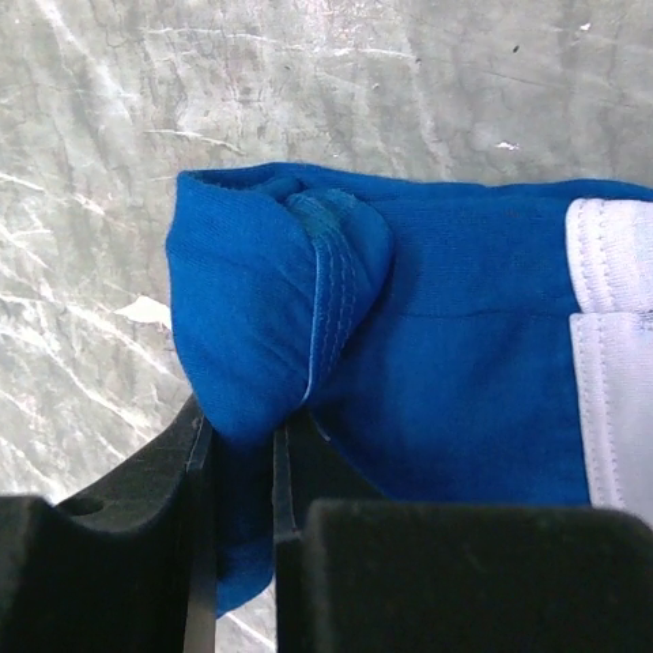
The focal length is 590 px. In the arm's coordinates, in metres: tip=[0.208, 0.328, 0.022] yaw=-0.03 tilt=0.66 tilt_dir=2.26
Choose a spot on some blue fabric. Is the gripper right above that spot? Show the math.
Blue fabric: at (373, 302)
Going straight down, the gripper lands at: (276, 375)
Gap right in the picture: about 0.032 m
Gap up in the picture: about 0.034 m
Picture right, in the arm's axes = (cos(yaw), sin(yaw)) = (cos(-0.03), sin(-0.03)) = (1.000, -0.030)
Picture up, in the arm's axes = (-sin(yaw), cos(yaw)) = (0.030, 1.000)
Move = gap right * picture right + gap up * picture up = 0.032 * (1.000, -0.030) + 0.034 * (0.030, 1.000) = (0.033, 0.033) m
New position = tip + move = (0.208, 0.328) + (0.033, 0.033) = (0.241, 0.361) m
Length of the move = sqrt(0.033^2 + 0.033^2) = 0.047 m
Lined up (within 0.02 m)? 0.047 >= 0.02, so no
